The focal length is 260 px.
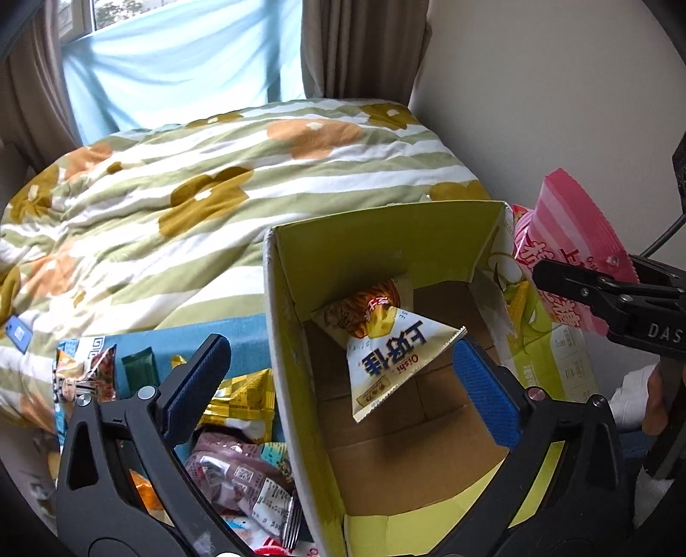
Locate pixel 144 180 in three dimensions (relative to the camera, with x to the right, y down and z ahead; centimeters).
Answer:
(-59.8, -24.8, 60.5)

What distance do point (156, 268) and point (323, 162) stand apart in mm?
518

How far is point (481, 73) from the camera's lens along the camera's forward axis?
2.162 feet

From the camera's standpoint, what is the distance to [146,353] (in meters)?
0.231

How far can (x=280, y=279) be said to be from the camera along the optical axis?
19.3cm

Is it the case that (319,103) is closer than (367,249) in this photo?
No

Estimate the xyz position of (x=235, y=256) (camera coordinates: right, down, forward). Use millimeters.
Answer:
(-218, -11, 507)

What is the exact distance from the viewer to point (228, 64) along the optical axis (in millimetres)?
863

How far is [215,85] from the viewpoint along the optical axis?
3.012 ft

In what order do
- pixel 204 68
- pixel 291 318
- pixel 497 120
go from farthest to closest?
pixel 204 68, pixel 497 120, pixel 291 318

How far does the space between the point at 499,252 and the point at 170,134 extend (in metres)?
1.044

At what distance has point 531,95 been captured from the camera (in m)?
0.512

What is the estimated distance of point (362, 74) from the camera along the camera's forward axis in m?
1.016

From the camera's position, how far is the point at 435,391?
0.240 meters

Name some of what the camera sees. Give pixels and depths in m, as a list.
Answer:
- open yellow-green cardboard box (369, 253): 0.242 m

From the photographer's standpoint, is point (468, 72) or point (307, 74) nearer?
point (468, 72)

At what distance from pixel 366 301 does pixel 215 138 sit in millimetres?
780

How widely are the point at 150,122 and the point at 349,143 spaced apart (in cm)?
101.5
